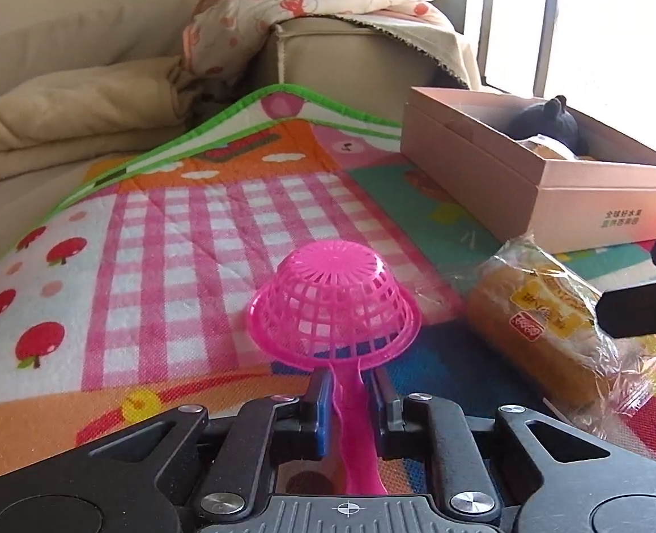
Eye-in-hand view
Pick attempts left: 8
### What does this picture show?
A black gripper holds a pink plastic strainer over a colorful patterned mat, with a packaged bread roll and an open pink box nearby.

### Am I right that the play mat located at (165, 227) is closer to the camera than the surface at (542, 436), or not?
Nope.

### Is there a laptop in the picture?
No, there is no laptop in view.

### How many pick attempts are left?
There are 8 pick attempts left.

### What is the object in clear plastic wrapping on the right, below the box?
A packaged bread roll

